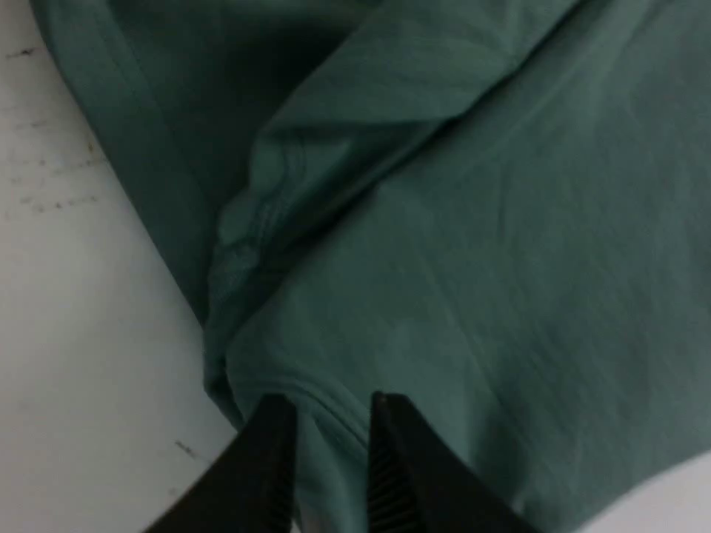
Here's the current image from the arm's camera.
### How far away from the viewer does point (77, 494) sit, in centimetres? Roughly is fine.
19 cm

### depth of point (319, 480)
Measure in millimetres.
175 mm

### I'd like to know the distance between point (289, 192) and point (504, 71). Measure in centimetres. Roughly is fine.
8 cm

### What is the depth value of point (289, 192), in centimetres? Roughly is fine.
19 cm

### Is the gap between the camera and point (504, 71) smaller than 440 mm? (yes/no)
yes

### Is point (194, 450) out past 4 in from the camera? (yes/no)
yes

